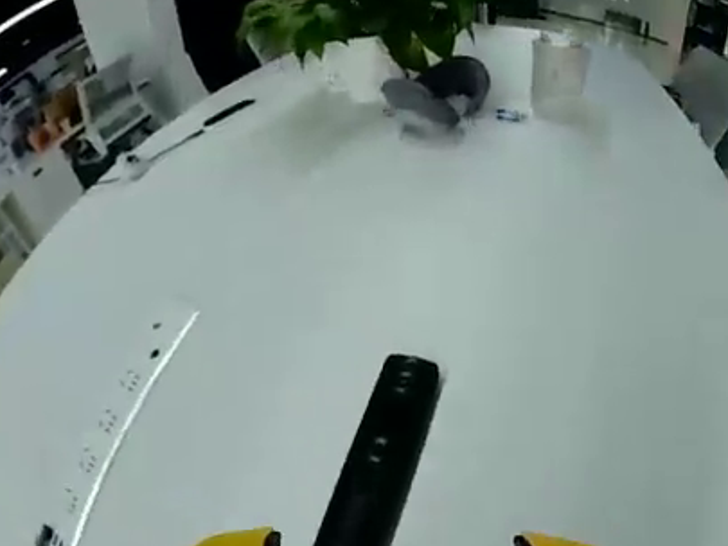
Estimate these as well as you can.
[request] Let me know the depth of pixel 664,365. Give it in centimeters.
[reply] 21.2 cm
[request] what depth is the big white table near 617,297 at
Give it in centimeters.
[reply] 26.2 cm
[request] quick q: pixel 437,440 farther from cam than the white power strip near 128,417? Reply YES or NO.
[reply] NO
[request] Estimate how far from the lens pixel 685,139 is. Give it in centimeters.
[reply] 46.2 cm
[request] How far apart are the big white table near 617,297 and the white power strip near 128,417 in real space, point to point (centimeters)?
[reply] 42.2 cm
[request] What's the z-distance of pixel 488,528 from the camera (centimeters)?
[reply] 16.8 cm
